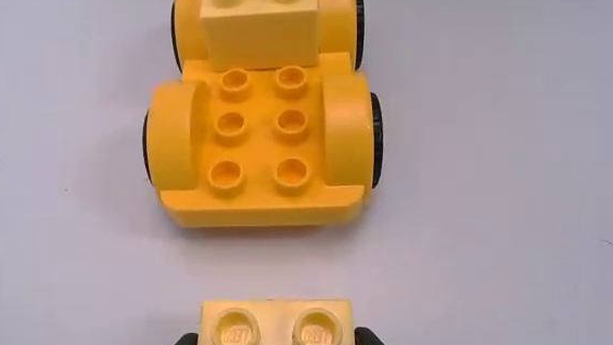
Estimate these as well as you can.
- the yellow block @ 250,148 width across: 5.5 cm
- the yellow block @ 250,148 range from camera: 11.0 cm
